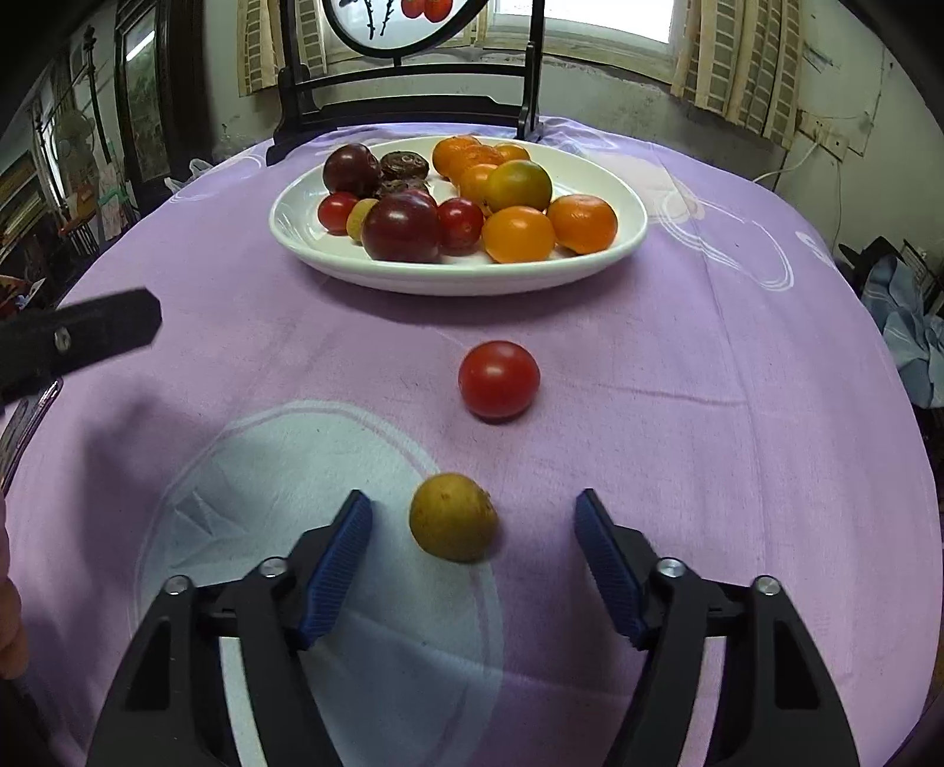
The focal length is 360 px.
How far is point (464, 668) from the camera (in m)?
0.092
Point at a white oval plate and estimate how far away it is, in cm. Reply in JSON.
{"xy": [293, 216], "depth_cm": 20.4}
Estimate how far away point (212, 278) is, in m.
0.202
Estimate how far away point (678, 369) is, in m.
0.163
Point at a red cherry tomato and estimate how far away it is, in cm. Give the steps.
Location: (500, 379)
Edge pixels: (458, 380), (539, 380)
Size in pixels = 539 - 458 = 81 px
Real size ≈ 3.0 cm
Distance = focal length · real size / size in pixels = 360 · 3.0 / 81 = 13.3 cm
